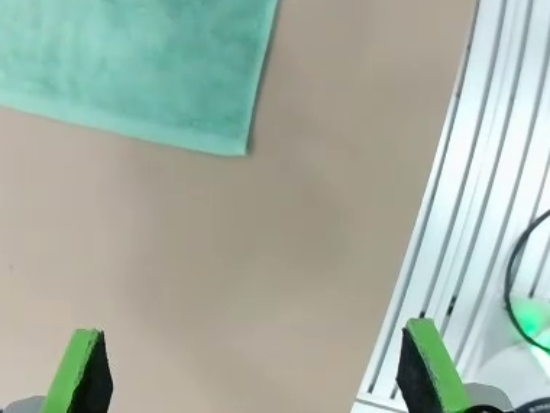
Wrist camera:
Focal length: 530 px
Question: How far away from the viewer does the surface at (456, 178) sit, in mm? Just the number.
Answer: 559

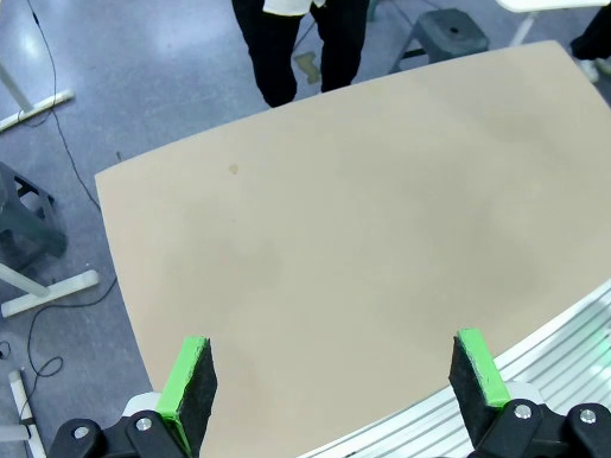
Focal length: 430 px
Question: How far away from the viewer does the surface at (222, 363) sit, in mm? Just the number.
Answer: 650

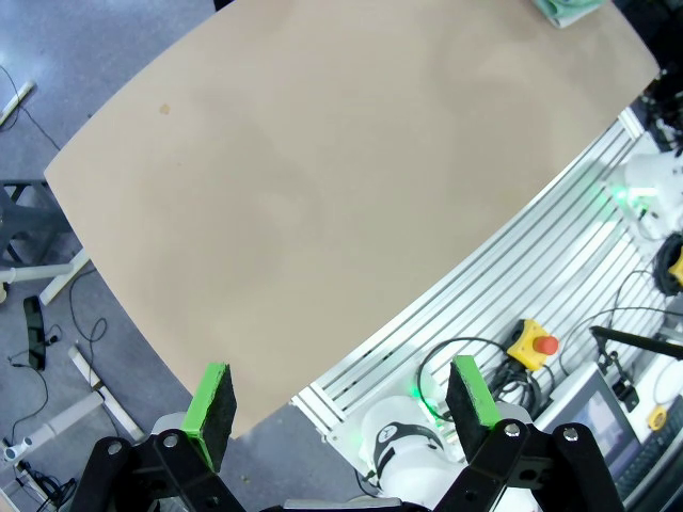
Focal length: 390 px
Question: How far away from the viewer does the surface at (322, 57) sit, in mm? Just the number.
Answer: 567

